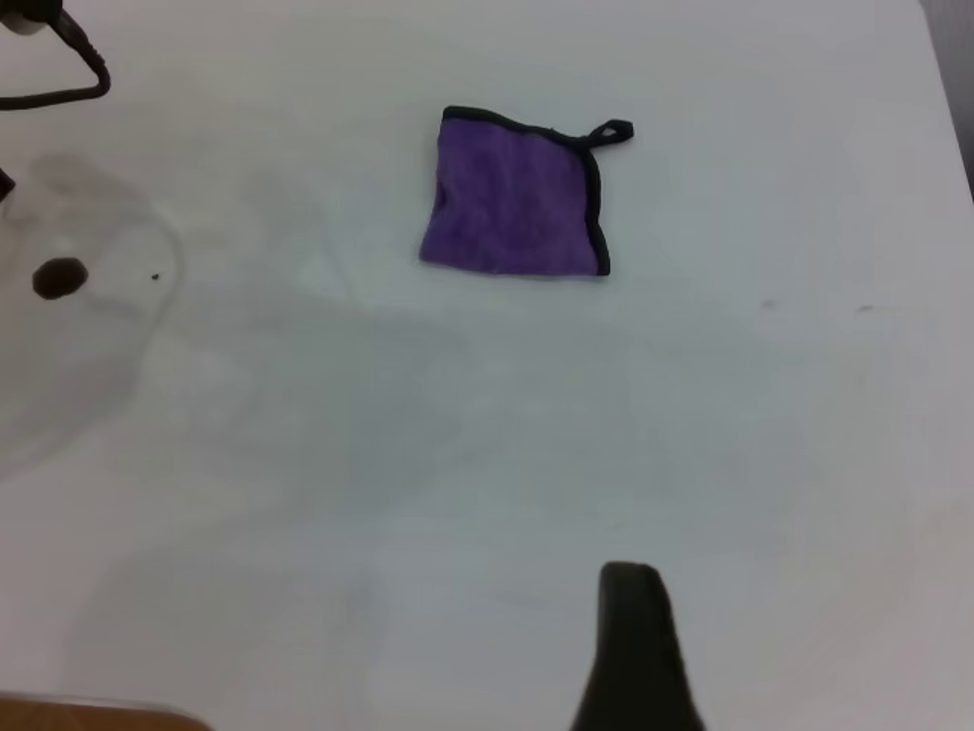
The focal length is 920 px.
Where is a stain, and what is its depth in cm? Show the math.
Pixel: (61, 279)
Edges: (32, 278), (87, 278)
Size in pixels = 87 - 32 = 55 px
Physical size ≈ 3.2 cm
Distance = focal length · physical size / size in pixels = 920 · 3.2 / 55 = 53.5 cm
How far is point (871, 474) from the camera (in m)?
0.512
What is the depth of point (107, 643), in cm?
45.4
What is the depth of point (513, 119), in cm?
63.0
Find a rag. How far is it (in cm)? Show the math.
Pixel: (513, 197)
Edges: (435, 178), (601, 204)
Size in pixels = √((601 - 435)² + (204 - 178)²) = 168 px
Physical size ≈ 10.6 cm
Distance = focal length · physical size / size in pixels = 920 · 10.6 / 168 = 58.0 cm
